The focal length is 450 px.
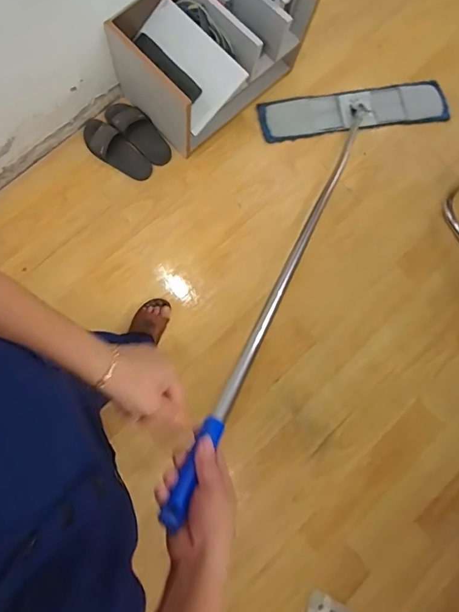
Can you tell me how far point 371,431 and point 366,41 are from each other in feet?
4.10

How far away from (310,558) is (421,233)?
945mm

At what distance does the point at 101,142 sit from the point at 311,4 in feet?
2.37

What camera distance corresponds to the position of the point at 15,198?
128.9cm

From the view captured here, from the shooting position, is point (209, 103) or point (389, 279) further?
point (389, 279)

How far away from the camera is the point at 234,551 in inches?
51.81

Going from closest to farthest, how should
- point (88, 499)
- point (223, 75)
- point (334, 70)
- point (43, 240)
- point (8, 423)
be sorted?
point (8, 423) → point (88, 499) → point (223, 75) → point (43, 240) → point (334, 70)

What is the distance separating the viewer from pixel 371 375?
1.35 meters

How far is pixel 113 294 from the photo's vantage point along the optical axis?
4.228 ft

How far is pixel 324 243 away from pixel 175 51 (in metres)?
0.71

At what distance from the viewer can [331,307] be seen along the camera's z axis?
1.34 m

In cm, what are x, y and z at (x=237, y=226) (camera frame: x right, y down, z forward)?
(2.0, -25.8, 135.8)

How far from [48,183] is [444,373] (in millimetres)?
1294

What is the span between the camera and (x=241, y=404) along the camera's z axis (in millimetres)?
1319

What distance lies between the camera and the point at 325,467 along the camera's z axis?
1332mm

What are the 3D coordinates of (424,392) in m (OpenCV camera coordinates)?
(0.531, 0.212, 1.370)

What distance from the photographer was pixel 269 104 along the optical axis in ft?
4.51

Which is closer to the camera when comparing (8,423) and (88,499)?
(8,423)

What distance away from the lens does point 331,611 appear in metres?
1.30

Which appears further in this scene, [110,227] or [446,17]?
[446,17]

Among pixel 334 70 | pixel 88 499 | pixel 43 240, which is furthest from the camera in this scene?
pixel 334 70

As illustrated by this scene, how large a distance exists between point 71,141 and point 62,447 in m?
1.25

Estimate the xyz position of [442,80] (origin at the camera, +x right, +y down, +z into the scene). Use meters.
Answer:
(0.722, -0.780, 1.467)
